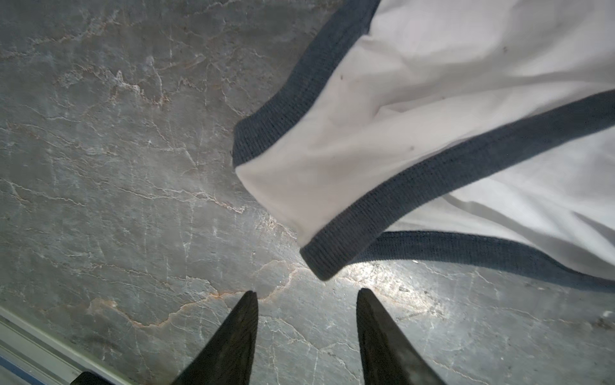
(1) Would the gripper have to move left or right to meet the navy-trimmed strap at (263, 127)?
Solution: Left.
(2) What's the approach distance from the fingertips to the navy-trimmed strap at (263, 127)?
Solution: Around 61 millimeters.
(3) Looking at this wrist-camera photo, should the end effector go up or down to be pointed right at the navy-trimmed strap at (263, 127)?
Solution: Up.
